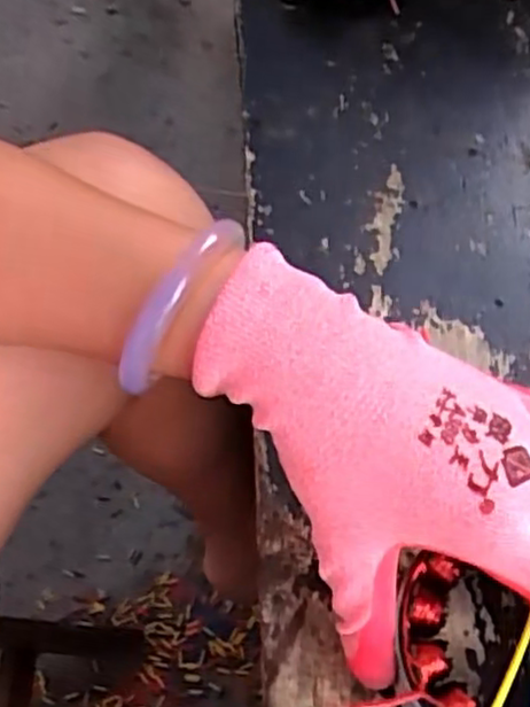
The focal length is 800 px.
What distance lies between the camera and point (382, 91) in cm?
43.8

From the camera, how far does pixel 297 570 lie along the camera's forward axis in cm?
32.1

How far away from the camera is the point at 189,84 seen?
1304mm

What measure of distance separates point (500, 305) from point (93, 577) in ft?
2.082

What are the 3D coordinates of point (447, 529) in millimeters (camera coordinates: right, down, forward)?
(58, 56, 250)

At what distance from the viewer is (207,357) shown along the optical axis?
0.835 feet

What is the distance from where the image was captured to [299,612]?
0.314 meters

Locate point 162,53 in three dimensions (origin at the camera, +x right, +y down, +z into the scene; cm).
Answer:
(-16.3, -48.2, 131.3)

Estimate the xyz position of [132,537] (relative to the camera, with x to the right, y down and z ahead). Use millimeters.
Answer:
(-146, 206, 899)

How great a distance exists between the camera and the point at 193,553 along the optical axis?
889mm

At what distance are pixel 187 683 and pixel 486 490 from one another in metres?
0.666

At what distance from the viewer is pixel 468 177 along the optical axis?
41.5cm

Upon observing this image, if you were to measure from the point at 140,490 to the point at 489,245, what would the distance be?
623 mm

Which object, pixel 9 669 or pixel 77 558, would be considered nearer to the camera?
pixel 9 669

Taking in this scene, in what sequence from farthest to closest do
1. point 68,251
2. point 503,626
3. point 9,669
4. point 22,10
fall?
point 22,10 → point 9,669 → point 503,626 → point 68,251

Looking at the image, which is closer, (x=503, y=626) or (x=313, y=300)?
(x=313, y=300)

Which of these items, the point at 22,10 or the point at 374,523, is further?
the point at 22,10

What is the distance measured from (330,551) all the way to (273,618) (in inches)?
2.42

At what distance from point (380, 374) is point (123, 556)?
27.50 inches

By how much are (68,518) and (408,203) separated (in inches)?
25.04

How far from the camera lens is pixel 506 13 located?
18.33 inches

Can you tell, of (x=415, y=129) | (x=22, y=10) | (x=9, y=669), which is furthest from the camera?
(x=22, y=10)

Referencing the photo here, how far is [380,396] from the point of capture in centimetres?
24.9
